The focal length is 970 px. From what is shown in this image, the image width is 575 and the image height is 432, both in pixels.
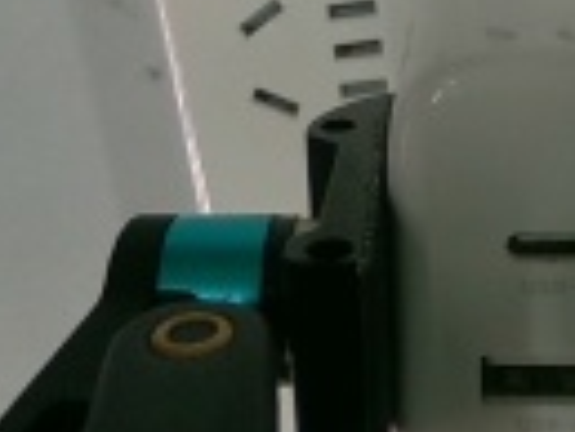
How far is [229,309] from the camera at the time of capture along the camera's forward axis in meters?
0.08

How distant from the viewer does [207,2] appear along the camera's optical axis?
0.15 m

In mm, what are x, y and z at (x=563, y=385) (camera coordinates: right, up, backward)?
(26, -16, -89)

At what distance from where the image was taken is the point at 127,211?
7.87 inches

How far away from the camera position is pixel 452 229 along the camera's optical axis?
3.36 inches

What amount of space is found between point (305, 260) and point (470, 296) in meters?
0.02

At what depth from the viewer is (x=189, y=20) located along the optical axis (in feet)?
0.51

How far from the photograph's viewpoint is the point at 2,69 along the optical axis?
0.19 metres

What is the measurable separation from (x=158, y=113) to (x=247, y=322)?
0.399ft

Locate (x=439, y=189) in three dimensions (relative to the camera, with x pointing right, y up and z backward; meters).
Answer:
(0.013, 0.002, -0.084)

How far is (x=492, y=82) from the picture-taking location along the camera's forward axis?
0.08m

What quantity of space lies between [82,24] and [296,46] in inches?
2.07

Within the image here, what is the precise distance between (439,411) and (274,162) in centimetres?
7.6

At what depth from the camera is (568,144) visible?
0.266 ft

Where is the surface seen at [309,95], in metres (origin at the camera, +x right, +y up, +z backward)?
(0.004, 0.019, -0.156)

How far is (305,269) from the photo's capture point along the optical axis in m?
0.08

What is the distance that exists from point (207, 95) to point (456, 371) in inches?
3.21

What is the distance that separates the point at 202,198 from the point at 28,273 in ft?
0.19
